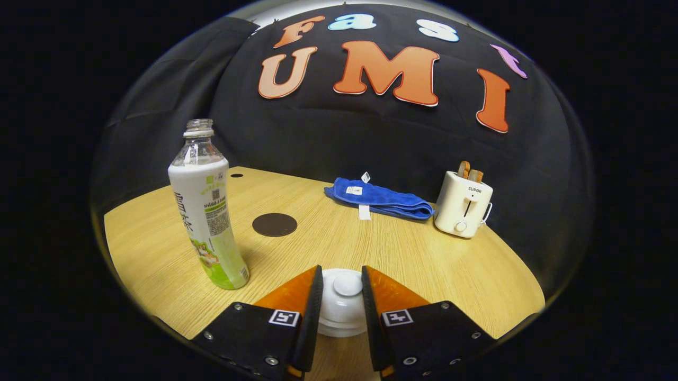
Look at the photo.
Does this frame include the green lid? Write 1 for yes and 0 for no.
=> 0
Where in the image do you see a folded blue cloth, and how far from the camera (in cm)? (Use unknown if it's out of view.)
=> (379, 197), 48.3 cm
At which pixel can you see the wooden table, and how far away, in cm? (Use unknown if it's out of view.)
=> (450, 269), 22.8 cm
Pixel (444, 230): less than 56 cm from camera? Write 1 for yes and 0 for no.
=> 1
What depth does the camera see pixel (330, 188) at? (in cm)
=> 54.7 cm
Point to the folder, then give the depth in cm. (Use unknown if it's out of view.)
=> unknown
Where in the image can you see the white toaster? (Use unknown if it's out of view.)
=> (464, 203)
